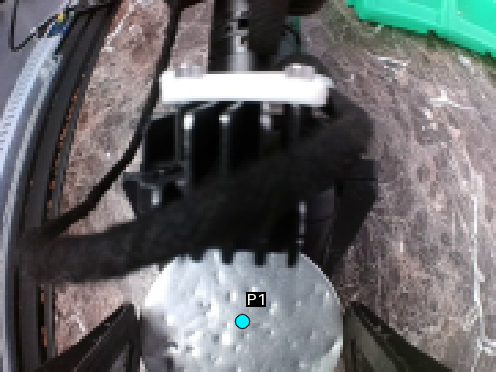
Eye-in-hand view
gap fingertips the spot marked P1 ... 0.2 cm.
